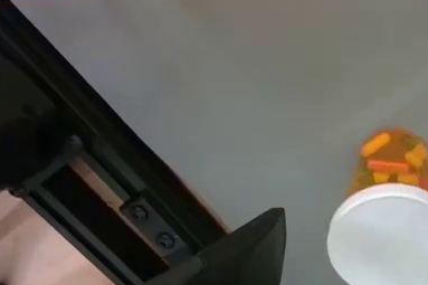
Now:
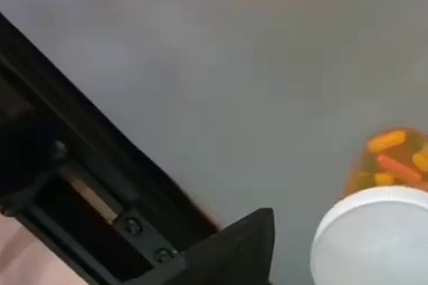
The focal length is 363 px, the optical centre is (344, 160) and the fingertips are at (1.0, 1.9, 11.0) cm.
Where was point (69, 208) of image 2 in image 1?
[75, 192]
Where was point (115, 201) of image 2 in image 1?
[123, 190]
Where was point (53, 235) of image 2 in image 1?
[58, 216]
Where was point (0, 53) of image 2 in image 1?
[33, 63]
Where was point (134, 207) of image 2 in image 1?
[142, 196]
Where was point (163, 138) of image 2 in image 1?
[171, 138]
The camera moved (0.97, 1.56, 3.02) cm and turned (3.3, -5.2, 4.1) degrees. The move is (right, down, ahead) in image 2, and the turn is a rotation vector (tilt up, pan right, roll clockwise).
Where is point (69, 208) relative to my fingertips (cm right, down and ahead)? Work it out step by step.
In image 1: (75, 192)
Lens distortion: small
Without the rotation = (75, 192) rotated by (-3.3, 5.2, -4.1) degrees = (125, 228)
Disparity in x = 125 - 69 = 56 px
Pixels from centre = 125 - 344 = -219 px
Depth = (focal length * move right - pixels from centre * move ahead) / disparity = (363 * 0.97 - (-219) * 3.02) / 56 = (352.11 - (-661.38)) / 56 = 1013.49 / 56 = 18.1 cm
Right of the camera ~ -13.9 cm
Down from the camera ~ 2.4 cm
Offset = (right, down, depth) - fingertips = (-13.9, 2.4, 18.1) - (1.0, 1.9, 11.0) = (-14.9, 0.5, 7.1) cm
Would the fingertips close on that exact spot? no
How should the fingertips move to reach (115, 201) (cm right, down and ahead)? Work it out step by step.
In image 1: (123, 190)
Lens distortion: small
Without the rotation = (123, 190) rotated by (-3.3, 5.2, -4.1) degrees = (168, 223)
Disparity in x = 168 - 115 = 53 px
Pixels from centre = 168 - 344 = -176 px
Depth = (focal length * move right - pixels from centre * move ahead) / disparity = (363 * 0.97 - (-176) * 3.02) / 53 = (352.11 - (-531.52)) / 53 = 883.63 / 53 = 16.7 cm
Right of the camera = (x - centre x) * depth / focal length = (115 - 344) * 16.7 / 363 = -10.5 cm
Down from the camera = (y - centre y) * depth / focal length = (201 - 160) * 16.7 / 363 = 1.9 cm
Offset = (right, down, depth) - fingertips = (-10.5, 1.9, 16.7) - (1.0, 1.9, 11.0) = (-11.5, 0.0, 5.7) cm
Would the fingertips close on that exact spot? no
